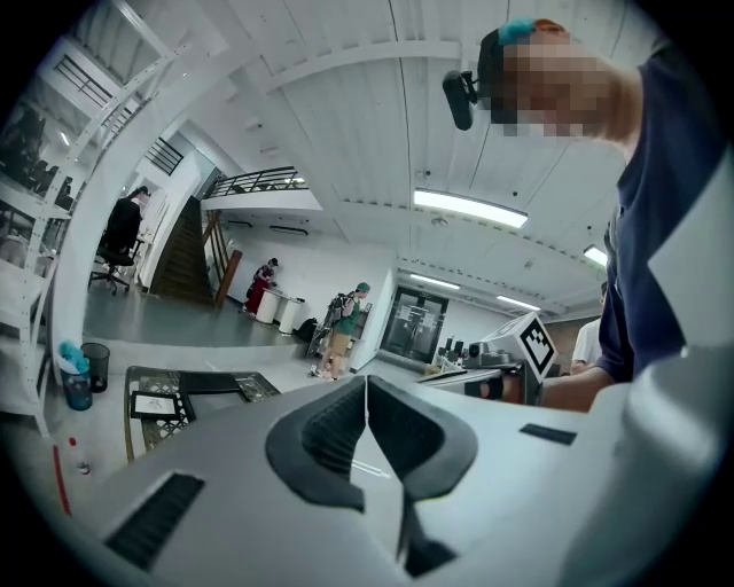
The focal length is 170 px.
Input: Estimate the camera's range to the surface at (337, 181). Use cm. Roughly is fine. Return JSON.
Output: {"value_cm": 231}
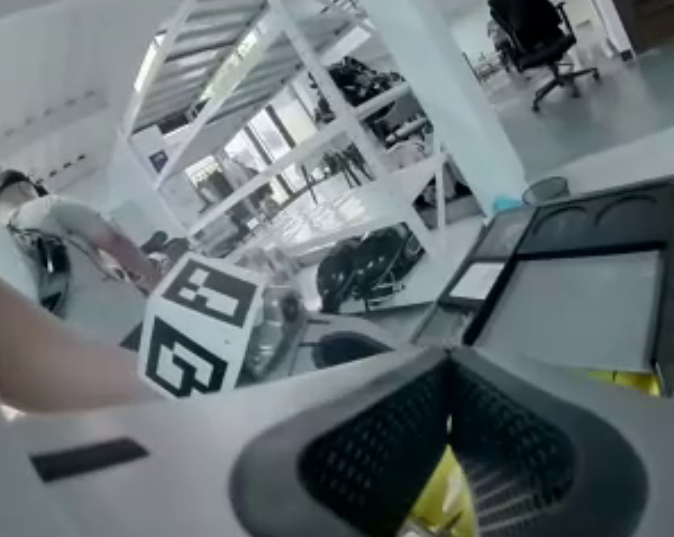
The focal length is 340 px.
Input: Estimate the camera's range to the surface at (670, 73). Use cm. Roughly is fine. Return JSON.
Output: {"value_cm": 118}
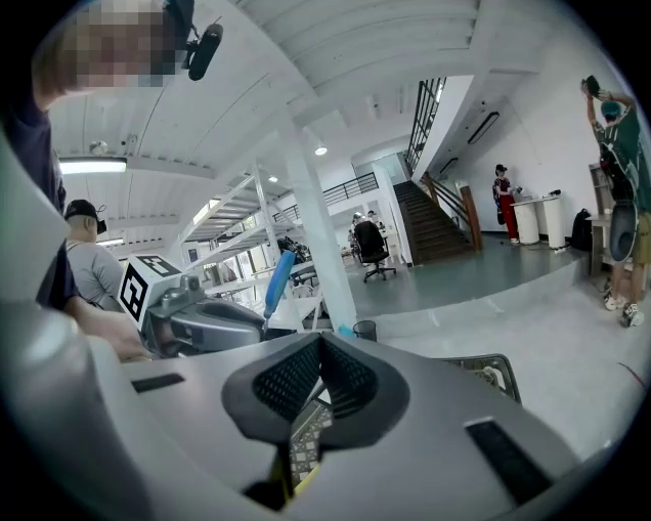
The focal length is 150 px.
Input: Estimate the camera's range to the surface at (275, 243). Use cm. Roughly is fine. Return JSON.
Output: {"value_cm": 115}
